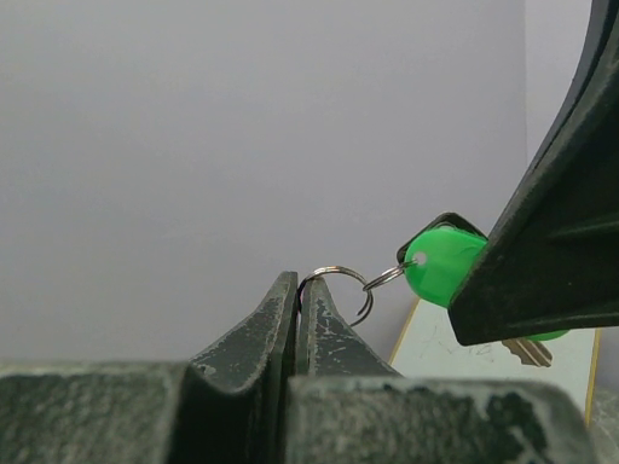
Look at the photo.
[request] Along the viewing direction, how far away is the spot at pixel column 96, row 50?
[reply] About 60.7 centimeters from the camera.
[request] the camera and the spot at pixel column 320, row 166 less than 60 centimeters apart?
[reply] No.
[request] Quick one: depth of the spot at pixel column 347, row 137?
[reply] Close to 76.2 centimeters.
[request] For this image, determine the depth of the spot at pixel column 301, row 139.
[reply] Estimated at 73.3 centimeters.
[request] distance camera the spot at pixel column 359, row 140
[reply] About 77.2 centimeters from the camera.
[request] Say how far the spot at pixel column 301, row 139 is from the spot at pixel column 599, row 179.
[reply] ~64.5 centimeters
